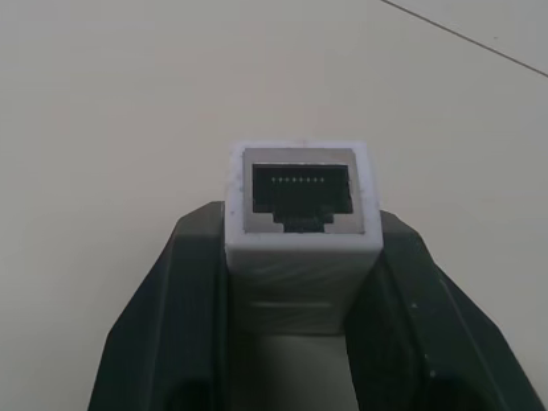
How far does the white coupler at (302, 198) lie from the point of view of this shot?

73 mm

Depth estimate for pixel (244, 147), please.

75 mm

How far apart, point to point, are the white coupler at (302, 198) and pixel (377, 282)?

15 mm

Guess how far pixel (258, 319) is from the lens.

85 mm

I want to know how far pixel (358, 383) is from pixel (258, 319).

18 mm

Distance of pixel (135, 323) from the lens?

63 mm

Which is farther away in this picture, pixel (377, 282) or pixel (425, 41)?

pixel (425, 41)

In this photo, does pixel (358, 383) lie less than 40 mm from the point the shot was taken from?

no

